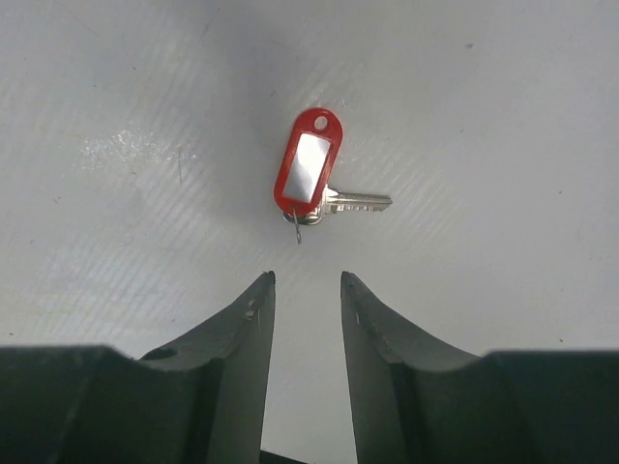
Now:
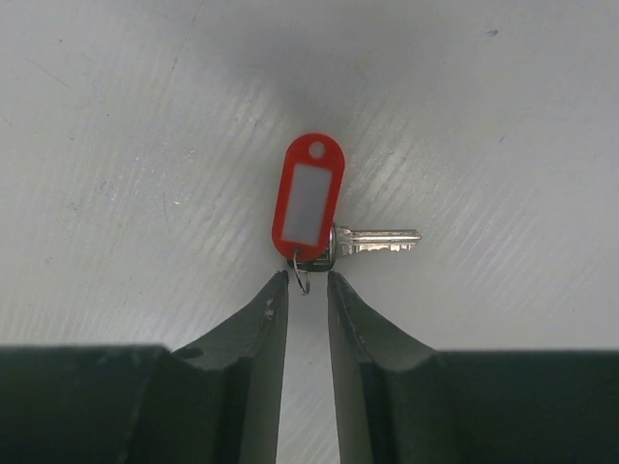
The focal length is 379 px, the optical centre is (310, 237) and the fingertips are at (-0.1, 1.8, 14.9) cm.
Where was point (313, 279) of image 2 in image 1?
[304, 231]
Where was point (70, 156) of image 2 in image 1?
[90, 102]
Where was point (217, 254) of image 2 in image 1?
[222, 204]
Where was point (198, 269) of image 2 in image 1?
[203, 216]
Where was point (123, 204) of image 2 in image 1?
[138, 153]
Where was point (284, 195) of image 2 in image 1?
[289, 159]
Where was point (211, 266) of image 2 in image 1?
[215, 214]
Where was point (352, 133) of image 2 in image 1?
[351, 112]
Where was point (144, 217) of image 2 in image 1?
[158, 166]
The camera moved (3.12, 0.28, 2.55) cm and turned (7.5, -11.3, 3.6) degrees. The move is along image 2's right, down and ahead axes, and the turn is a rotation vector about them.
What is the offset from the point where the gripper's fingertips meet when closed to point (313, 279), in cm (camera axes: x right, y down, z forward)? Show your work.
Match in image 1: (304, 231)
Lens distortion: small
Corrected for the turn = (304, 231) rotated by (-7.5, 11.3, -3.6) degrees = (381, 279)
Parallax in x = 381 - 313 = 68 px
Pixels from centre = 381 - 310 = 71 px
Depth = (focal length · move right - pixels from centre · move ahead) / parallax = (379 · 3.12 - 71 · 2.55) / 68 = (1182.48 - 181.05) / 68 = 1001.43 / 68 = 14.7 cm
Right of the camera = (x - centre x) · depth / focal length = (313 - 310) · 14.7 / 379 = 0.1 cm
Down from the camera = (y - centre y) · depth / focal length = (279 - 237) · 14.7 / 379 = 1.6 cm
Offset = (right, down, depth) - fingertips = (0.1, 1.6, 14.7) - (-0.1, 1.8, 14.9) = (0.2, -0.2, -0.2) cm
Is that point where the fingertips would close? yes
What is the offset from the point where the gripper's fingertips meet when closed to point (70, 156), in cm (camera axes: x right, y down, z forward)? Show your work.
Match in image 1: (90, 102)
Lens distortion: small
Corrected for the turn = (90, 102) rotated by (-7.5, 11.3, -3.6) degrees = (181, 175)
Parallax in x = 181 - 70 = 111 px
Pixels from centre = 181 - 310 = -129 px
Depth = (focal length · move right - pixels from centre · move ahead) / parallax = (379 · 3.12 - (-129) · 2.55) / 111 = (1182.48 - (-328.95)) / 111 = 1511.43 / 111 = 13.6 cm
Right of the camera ≈ -8.8 cm
Down from the camera ≈ -3.0 cm
Offset = (right, down, depth) - fingertips = (-8.8, -3.0, 13.6) - (-0.1, 1.8, 14.9) = (-8.7, -4.8, -1.3) cm
Is that point where the fingertips would close? no
